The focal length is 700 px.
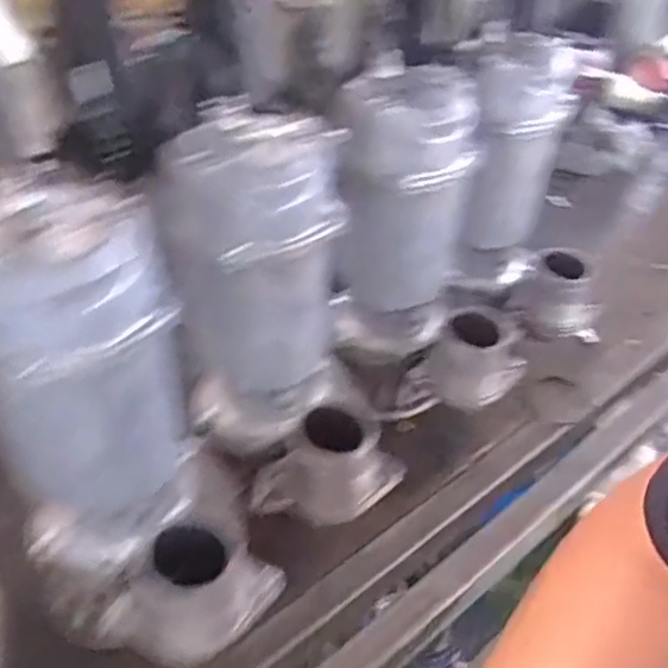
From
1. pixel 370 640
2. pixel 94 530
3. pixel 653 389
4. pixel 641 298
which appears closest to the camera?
pixel 94 530

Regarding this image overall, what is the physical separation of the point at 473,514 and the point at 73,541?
42.0 cm

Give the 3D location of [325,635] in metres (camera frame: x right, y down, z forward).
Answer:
(-0.008, 0.302, 0.702)

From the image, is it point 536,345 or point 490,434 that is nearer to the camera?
point 490,434

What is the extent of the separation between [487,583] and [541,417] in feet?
0.71

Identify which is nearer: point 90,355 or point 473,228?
point 90,355

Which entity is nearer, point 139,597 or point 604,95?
point 139,597

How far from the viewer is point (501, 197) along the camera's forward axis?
0.83 metres

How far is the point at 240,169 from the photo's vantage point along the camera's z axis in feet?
1.77

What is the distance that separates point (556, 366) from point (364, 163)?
0.46 meters

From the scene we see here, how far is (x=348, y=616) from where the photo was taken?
71.6cm

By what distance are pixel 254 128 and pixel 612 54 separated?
1215 mm

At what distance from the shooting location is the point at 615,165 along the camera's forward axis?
1.36 m

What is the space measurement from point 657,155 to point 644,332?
577mm

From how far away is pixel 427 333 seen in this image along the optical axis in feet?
2.73

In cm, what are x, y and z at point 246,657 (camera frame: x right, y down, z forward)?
(-8.2, 30.8, 67.2)

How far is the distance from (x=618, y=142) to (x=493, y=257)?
700mm

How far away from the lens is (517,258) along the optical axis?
3.159 feet

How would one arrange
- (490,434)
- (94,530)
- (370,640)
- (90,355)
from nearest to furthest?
(90,355) → (94,530) → (370,640) → (490,434)

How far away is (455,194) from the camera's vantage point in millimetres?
698

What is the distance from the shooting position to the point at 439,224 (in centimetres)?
71.7

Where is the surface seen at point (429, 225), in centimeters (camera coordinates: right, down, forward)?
(9.9, -11.2, 70.8)

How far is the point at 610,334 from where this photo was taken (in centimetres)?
97.6
